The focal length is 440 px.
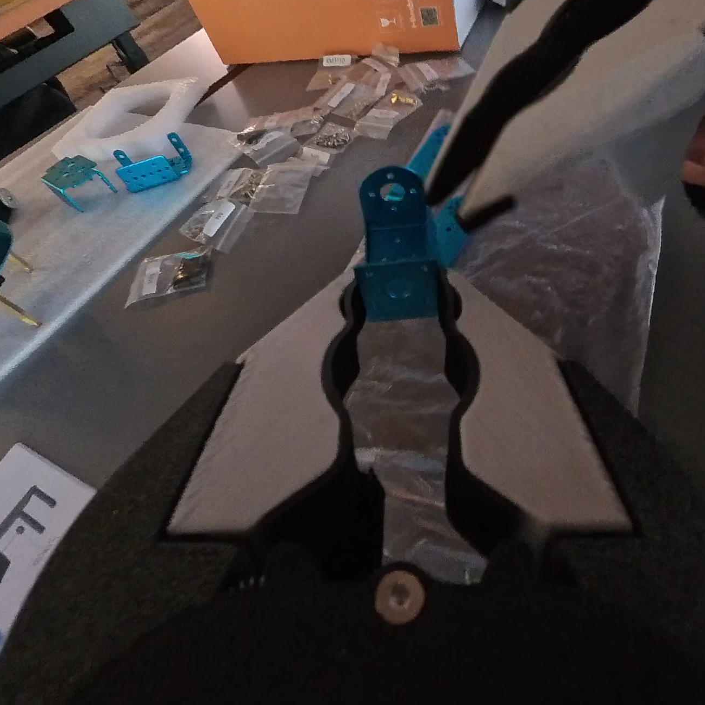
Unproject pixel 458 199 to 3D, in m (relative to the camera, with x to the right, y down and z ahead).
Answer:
(0.069, -0.097, 0.263)

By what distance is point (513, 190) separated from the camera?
0.103 meters

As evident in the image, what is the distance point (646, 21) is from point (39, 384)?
35.7 cm

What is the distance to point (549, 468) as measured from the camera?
7.0 cm

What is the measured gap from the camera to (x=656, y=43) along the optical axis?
0.273 feet

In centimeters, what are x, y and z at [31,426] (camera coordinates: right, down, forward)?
(-18.6, 4.2, 29.3)

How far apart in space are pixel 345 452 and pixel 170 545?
2.8cm

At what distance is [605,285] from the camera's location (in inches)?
8.48

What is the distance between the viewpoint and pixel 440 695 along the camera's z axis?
46mm

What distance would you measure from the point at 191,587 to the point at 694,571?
6.6cm

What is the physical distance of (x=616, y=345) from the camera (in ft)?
0.651

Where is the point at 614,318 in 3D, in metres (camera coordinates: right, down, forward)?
(0.134, -0.017, 0.205)

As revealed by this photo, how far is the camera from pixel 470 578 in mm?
175

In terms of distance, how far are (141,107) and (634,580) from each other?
1.945ft

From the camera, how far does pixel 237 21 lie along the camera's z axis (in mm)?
447

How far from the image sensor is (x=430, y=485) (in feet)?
0.645

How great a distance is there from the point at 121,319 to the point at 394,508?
231mm
